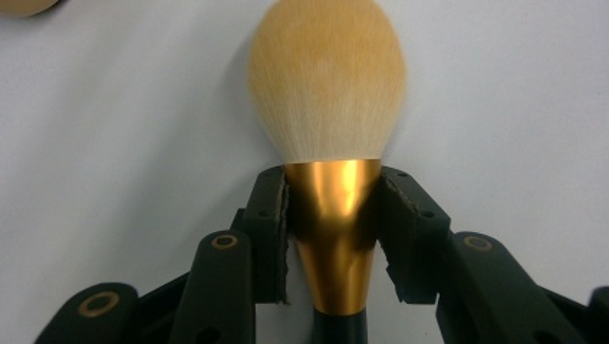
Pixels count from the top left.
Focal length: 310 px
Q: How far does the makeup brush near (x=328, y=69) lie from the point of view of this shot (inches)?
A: 2.7 in
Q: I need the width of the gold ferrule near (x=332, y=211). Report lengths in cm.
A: 2.1 cm
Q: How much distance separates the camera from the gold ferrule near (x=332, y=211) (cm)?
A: 7.8 cm
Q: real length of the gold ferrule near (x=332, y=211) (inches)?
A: 1.6 in
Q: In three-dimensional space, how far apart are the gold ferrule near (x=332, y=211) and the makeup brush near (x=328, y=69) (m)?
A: 0.034 m
